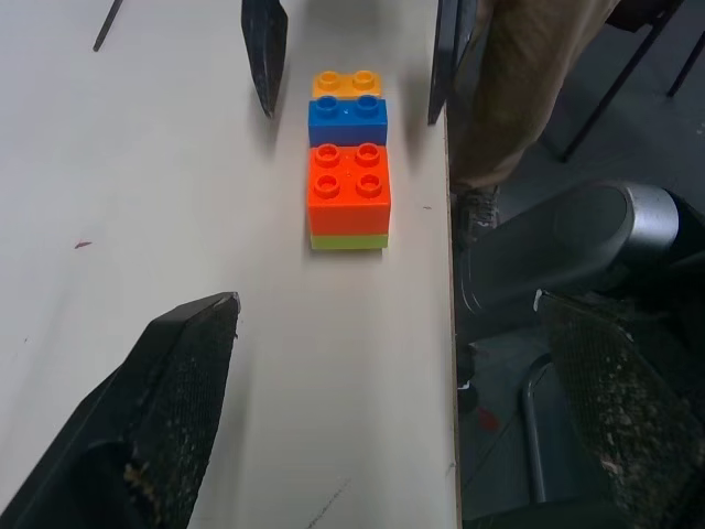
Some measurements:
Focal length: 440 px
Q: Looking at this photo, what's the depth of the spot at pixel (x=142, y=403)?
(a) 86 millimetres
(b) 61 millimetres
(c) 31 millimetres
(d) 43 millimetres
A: (b) 61 millimetres
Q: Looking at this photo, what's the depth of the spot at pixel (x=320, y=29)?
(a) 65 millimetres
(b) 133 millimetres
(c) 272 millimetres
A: (c) 272 millimetres
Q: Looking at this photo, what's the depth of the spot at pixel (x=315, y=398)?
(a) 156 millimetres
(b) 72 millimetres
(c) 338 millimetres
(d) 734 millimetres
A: (a) 156 millimetres
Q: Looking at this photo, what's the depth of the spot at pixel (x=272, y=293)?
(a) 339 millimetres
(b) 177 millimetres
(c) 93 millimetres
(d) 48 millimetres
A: (b) 177 millimetres
